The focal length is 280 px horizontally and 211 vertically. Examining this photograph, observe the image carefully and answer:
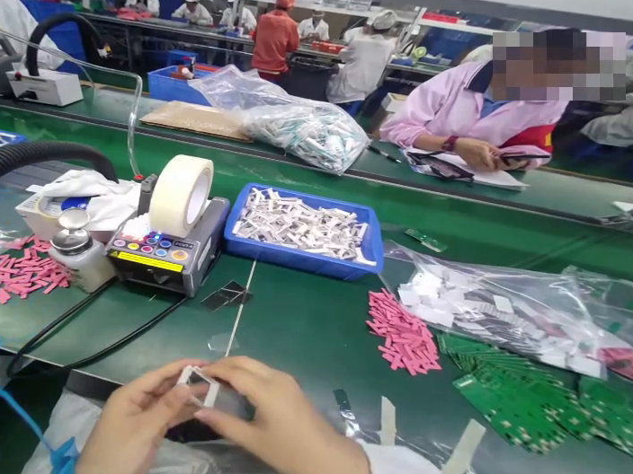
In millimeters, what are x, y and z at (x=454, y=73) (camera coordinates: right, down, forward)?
(449, -729, 1033)

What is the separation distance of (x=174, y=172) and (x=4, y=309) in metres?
0.348

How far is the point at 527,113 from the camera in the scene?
3.755 ft

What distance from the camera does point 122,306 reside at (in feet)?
1.144

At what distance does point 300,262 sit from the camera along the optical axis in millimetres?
476

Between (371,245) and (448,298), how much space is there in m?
0.160

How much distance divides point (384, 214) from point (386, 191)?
0.309m

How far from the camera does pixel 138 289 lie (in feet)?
1.222

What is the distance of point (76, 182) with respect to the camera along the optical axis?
0.300 metres

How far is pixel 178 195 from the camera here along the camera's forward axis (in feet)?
0.790

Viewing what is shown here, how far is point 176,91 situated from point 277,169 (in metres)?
1.479

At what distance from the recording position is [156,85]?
1506mm

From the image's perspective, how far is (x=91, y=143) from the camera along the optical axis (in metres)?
0.955

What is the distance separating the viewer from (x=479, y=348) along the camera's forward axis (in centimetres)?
52.2

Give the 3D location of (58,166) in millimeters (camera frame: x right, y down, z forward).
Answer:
(-507, -183, 422)

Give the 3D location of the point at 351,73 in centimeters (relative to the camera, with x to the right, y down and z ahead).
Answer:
(36.4, -218.8, 280.8)

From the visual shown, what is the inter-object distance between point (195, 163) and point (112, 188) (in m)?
0.188

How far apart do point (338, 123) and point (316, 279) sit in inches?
23.10
